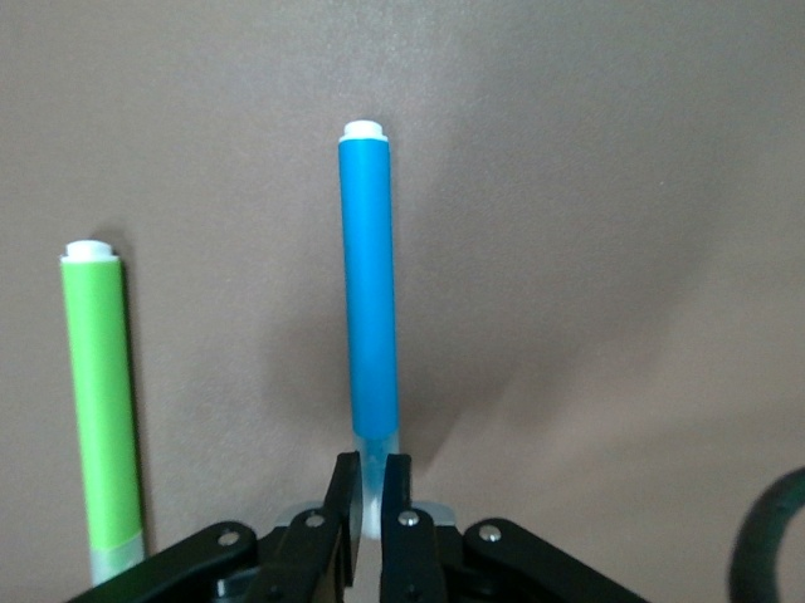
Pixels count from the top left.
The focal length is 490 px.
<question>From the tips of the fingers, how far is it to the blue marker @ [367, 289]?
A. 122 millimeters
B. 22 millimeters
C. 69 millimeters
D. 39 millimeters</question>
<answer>C</answer>
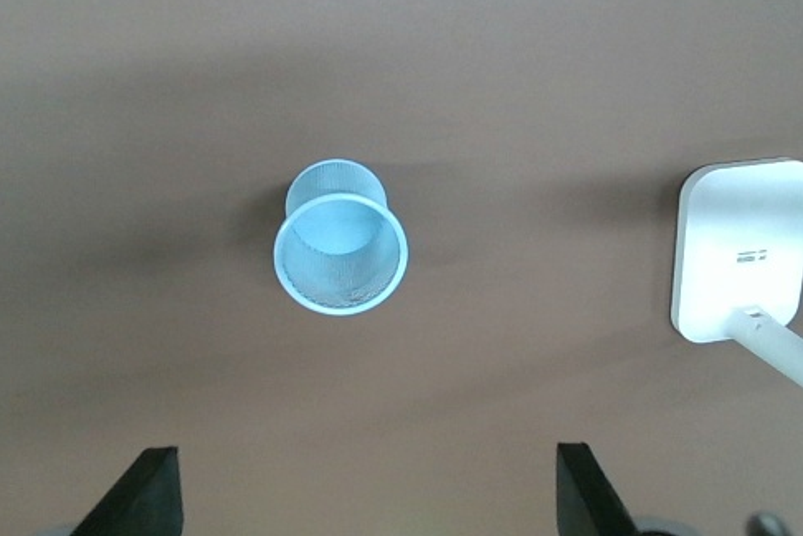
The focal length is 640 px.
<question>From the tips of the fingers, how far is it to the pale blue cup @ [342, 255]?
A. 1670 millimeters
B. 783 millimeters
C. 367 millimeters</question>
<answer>C</answer>
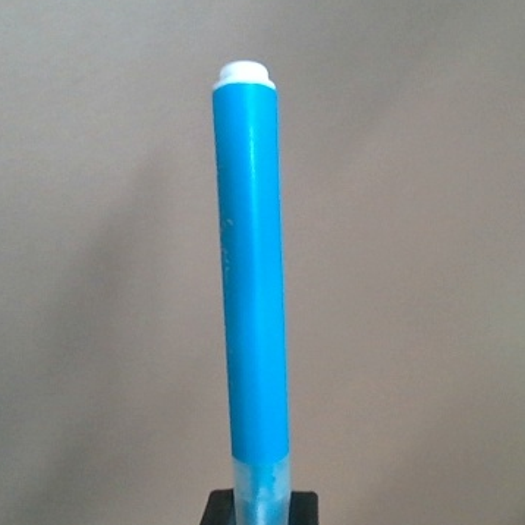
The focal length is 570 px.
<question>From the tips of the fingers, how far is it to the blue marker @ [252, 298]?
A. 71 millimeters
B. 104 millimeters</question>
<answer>A</answer>
